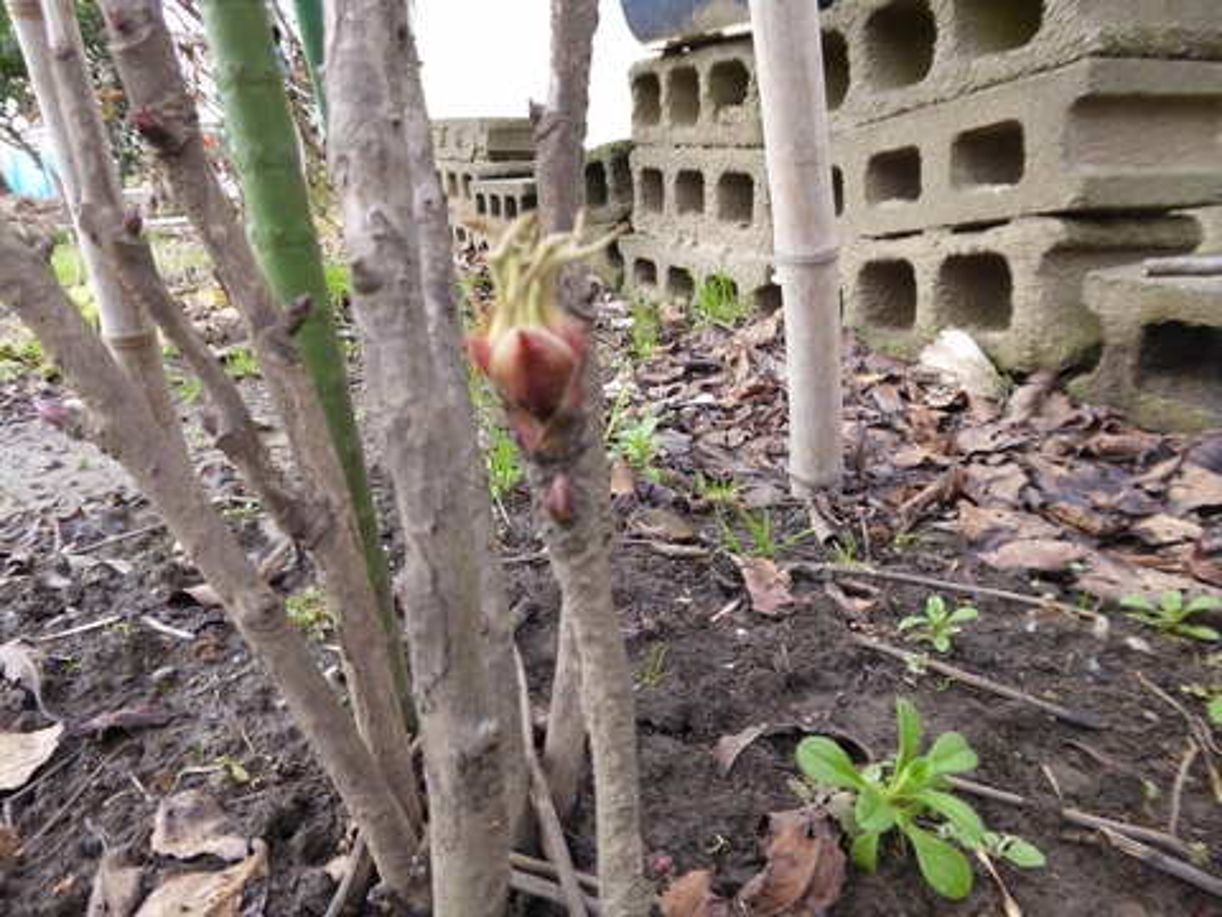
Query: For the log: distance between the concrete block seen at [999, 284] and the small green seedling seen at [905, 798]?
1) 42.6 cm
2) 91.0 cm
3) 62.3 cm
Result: 3
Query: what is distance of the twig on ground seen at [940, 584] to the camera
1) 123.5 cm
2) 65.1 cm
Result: 2
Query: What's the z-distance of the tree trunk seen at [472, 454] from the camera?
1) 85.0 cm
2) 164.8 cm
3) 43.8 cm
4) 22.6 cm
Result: 3
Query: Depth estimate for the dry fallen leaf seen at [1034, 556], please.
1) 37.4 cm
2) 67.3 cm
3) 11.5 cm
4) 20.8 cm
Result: 2
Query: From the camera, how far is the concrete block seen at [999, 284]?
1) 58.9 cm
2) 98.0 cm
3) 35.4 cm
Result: 2
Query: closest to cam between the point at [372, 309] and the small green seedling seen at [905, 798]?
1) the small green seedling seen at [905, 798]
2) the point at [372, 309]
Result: 2
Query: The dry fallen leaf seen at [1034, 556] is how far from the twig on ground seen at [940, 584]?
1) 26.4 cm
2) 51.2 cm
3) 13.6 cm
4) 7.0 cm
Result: 4
